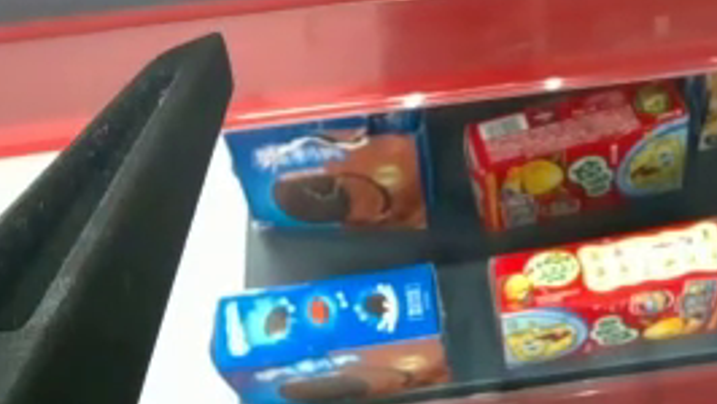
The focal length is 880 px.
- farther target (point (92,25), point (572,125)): Point (572,125)
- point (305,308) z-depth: 51.6 cm
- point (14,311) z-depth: 9.1 cm
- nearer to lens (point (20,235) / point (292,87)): Point (20,235)
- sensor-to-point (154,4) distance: 24.4 cm
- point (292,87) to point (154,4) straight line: 4.2 cm
